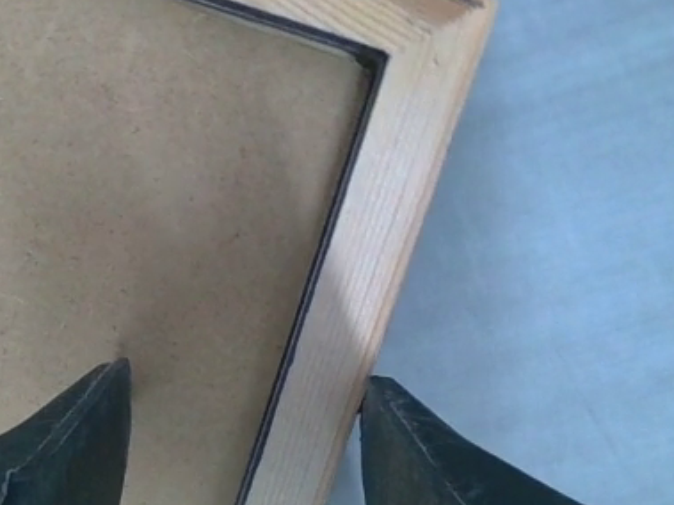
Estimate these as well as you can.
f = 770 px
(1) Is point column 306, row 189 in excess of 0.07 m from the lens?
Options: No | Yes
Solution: Yes
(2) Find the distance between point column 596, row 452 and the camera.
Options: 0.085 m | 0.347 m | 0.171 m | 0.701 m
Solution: 0.171 m
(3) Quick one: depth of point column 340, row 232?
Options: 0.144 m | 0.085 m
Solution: 0.144 m
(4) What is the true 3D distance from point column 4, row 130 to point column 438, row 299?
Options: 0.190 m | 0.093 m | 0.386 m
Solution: 0.093 m
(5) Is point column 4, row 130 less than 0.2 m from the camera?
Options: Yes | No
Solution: Yes
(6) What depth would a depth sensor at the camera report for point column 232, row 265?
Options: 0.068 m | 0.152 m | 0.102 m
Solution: 0.152 m
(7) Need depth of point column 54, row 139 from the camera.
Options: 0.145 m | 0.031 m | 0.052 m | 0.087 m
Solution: 0.145 m
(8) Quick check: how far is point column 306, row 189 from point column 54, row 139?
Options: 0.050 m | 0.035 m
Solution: 0.050 m
